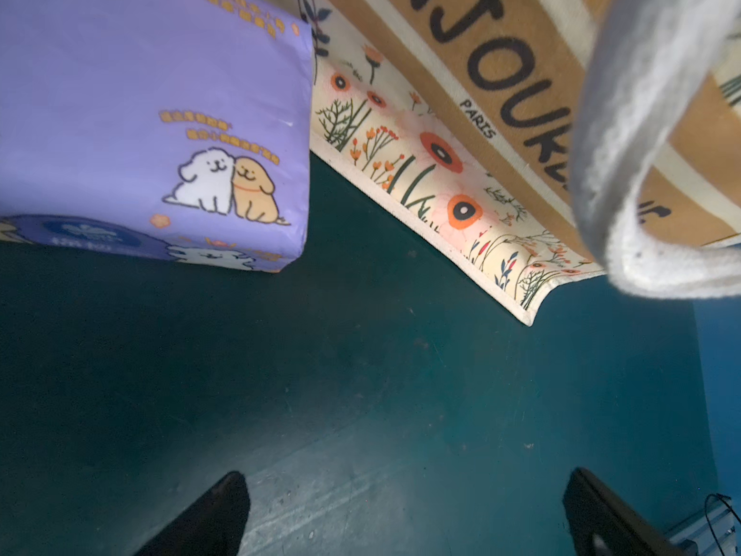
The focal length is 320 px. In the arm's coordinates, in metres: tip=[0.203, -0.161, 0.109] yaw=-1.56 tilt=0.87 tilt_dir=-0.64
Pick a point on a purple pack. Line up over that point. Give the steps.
Purple pack: pixel (135, 97)
Where the gripper would land: (305, 406)
Offset right in the image ≈ -0.078 m
Offset up in the image ≈ 0.101 m
Image right, in the arm's axes = (cos(yaw), sin(yaw)) = (cos(-1.56), sin(-1.56)) = (0.011, -1.000)
Image up, in the arm's axes = (-sin(yaw), cos(yaw)) = (1.000, 0.011)
Move = offset right × image right + offset up × image up = -0.078 × (0.011, -1.000) + 0.101 × (1.000, 0.011) = (0.100, 0.079) m
Goal = tip + move = (0.203, -0.161) + (0.100, 0.079) = (0.303, -0.082) m
Distance to move = √(0.100² + 0.079²) = 0.127 m
Lined up before moving (within 0.02 m)? 0.127 ≥ 0.02, so no
